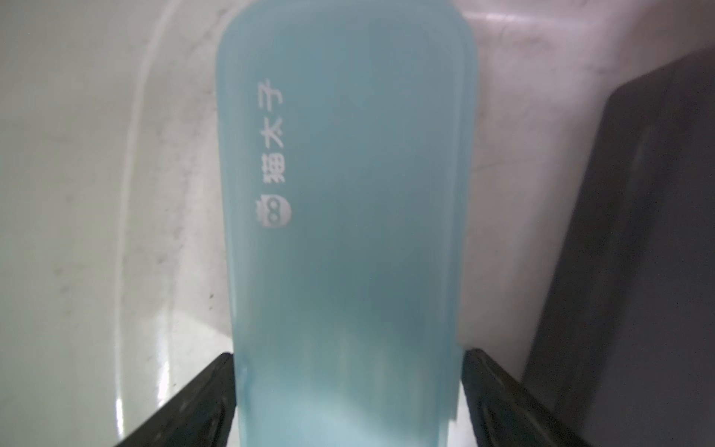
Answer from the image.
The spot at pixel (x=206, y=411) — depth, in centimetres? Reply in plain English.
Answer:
Measured from the camera, the spot at pixel (x=206, y=411) is 7.5 centimetres away.
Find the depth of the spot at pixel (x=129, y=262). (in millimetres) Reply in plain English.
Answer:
The spot at pixel (x=129, y=262) is at a depth of 108 millimetres.
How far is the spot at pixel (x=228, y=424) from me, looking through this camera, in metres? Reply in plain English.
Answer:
The depth of the spot at pixel (x=228, y=424) is 0.086 metres.
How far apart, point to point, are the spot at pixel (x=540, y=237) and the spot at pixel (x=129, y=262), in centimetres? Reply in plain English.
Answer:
Between the spot at pixel (x=540, y=237) and the spot at pixel (x=129, y=262), the distance is 16.3 centimetres.
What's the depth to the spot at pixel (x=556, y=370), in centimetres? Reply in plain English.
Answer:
Seen from the camera, the spot at pixel (x=556, y=370) lies at a depth of 8.0 centimetres.
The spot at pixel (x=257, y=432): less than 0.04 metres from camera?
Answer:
no
